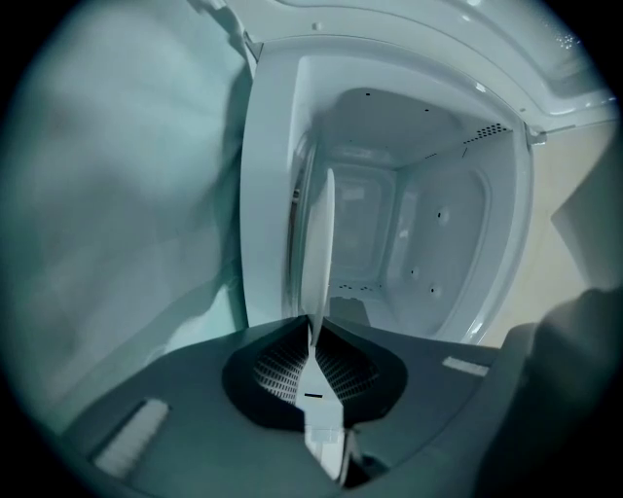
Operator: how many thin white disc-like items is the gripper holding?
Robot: just one
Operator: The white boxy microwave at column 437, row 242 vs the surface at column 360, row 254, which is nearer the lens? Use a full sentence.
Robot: Comparing the white boxy microwave at column 437, row 242 with the surface at column 360, row 254, the nearer to the camera is the white boxy microwave at column 437, row 242.
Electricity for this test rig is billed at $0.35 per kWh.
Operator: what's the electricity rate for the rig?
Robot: The rate is $0.35 per kWh.
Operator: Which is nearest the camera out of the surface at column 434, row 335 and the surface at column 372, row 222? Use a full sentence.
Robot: Weighing the surface at column 434, row 335 against the surface at column 372, row 222 for camera distance, the nearer is the surface at column 434, row 335.
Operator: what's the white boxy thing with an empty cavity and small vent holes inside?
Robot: a microwave
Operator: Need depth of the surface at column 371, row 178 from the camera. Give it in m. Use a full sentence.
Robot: The distance from the camera to the surface at column 371, row 178 is 0.289 meters.
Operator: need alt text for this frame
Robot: Fisheye wrist-camera view of a gripper holding a thin white item in front of an open appliance.
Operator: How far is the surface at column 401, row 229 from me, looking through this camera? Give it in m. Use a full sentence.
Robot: The camera sees the surface at column 401, row 229 at a depth of 0.290 meters.
